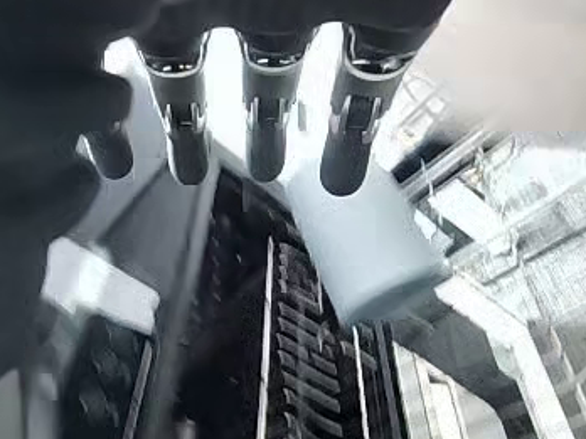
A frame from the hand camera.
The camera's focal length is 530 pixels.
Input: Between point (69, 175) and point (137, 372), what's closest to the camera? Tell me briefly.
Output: Pretty sure it's point (69, 175).
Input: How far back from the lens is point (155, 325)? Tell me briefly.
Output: The camera is 332 mm from point (155, 325).
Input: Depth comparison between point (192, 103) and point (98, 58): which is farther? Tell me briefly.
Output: It would be point (192, 103).
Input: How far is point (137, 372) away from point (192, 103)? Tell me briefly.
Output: Straight line: 200 mm.
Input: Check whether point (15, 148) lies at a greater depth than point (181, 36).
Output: no
